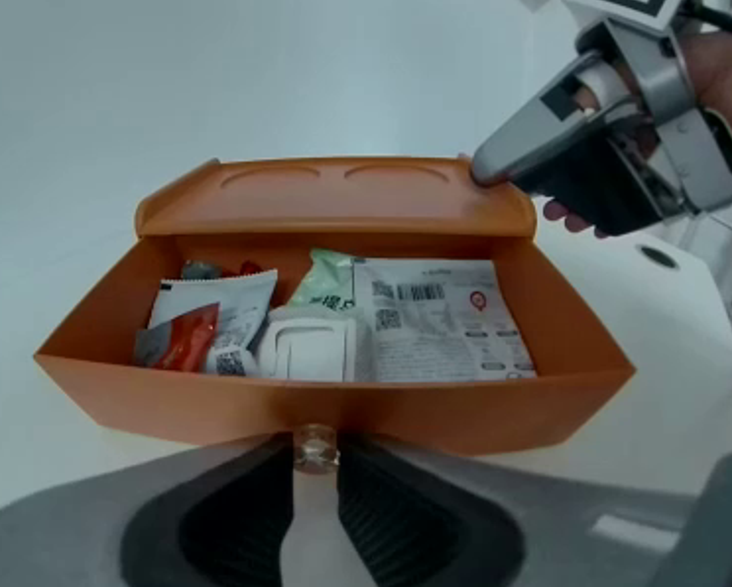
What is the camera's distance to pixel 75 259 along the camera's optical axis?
245 millimetres

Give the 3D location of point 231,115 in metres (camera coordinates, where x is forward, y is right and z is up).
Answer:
(0.340, -0.175, 0.245)

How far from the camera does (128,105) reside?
241 mm

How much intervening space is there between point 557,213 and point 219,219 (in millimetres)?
215

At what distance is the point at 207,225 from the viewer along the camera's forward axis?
146 mm

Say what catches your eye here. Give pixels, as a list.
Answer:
- box (317, 192)
- white case (313, 349)
- small clear knob (313, 444)

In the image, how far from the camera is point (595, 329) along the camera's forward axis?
5.46 inches

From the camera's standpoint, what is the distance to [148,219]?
151mm

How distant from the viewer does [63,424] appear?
0.12m

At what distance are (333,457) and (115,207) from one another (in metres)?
0.39

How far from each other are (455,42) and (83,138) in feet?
2.19

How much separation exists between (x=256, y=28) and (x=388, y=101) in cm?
30.2

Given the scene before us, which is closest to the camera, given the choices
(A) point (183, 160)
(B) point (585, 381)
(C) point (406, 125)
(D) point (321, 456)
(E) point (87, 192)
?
(D) point (321, 456)

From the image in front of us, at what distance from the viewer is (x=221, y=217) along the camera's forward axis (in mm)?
150

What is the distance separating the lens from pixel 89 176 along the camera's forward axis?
24.1 cm

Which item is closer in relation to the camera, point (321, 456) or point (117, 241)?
point (321, 456)

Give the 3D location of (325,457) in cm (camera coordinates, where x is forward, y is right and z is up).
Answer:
(9.3, -1.3, -5.6)

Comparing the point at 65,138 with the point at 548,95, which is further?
the point at 65,138
